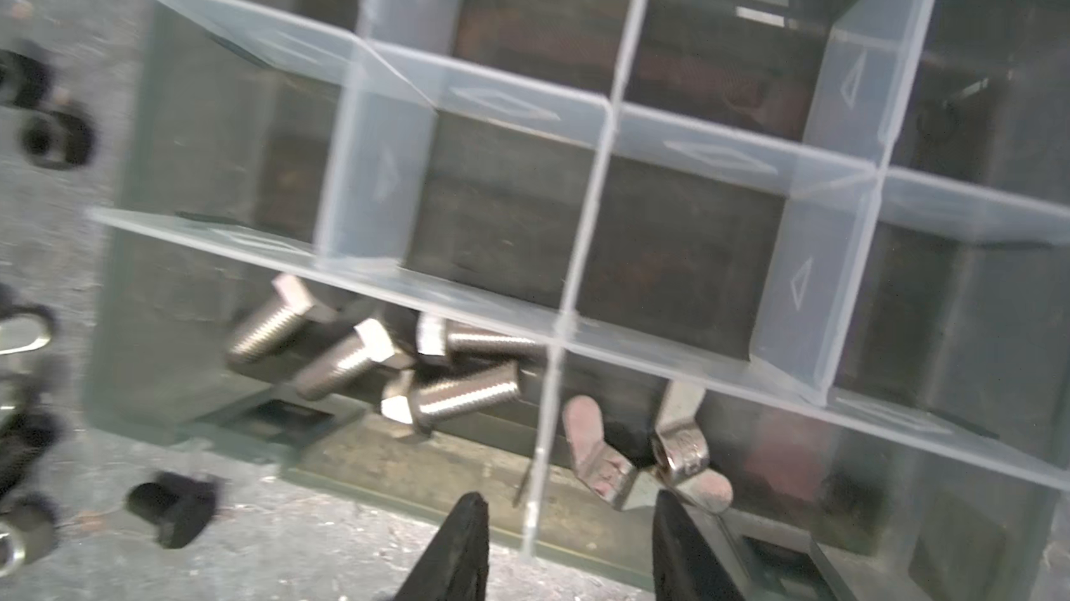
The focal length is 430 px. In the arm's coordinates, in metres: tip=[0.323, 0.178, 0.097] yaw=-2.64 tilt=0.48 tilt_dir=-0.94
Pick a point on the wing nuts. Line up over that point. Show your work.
Wing nuts: at (608, 471)
Spot straight below the gripper: (578, 423)
Gap right in the image ≈ 0.012 m
Gap up in the image ≈ -0.016 m
Image right, in the arm's axes = (cos(yaw), sin(yaw)) = (cos(-2.64), sin(-2.64)) = (-0.877, -0.481)
Image up, in the arm's axes = (-sin(yaw), cos(yaw)) = (0.481, -0.877)
Move = gap right × image right + gap up × image up = 0.012 × (-0.877, -0.481) + (-0.016) × (0.481, -0.877) = (-0.018, 0.008) m
Target = tip + move = (0.323, 0.178) + (-0.018, 0.008) = (0.305, 0.186) m
Distance to move = √((-0.018)² + 0.008²) = 0.01970 m
Already lined up (within 0.02 m)? 0.01970 < 0.02, so yes
